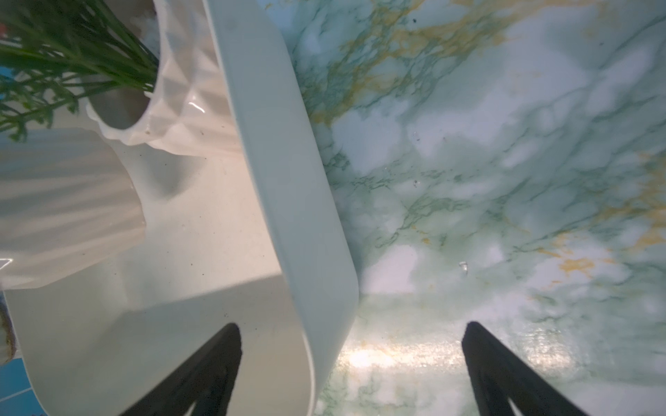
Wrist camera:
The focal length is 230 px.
the white pot near (186, 120) fingertip range - 13 cm
